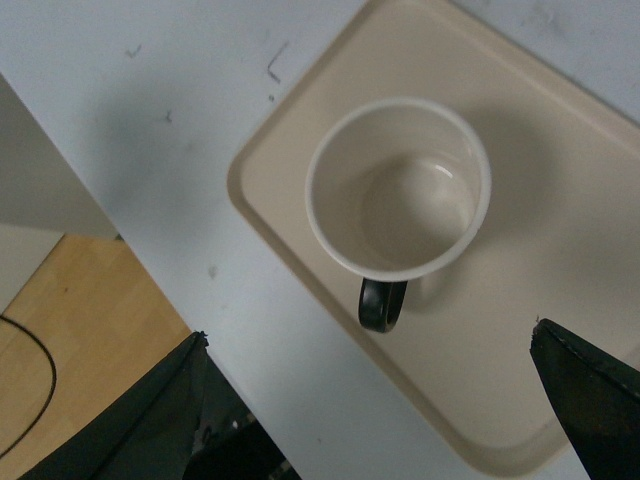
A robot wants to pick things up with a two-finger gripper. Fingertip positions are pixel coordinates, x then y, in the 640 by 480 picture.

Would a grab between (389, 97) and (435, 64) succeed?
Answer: No

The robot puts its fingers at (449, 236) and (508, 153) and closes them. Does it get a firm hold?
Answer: No

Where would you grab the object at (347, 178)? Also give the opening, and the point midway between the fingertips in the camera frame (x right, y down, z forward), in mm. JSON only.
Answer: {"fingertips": [[442, 173], [492, 141]], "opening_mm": 32, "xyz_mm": [83, -49, 226]}

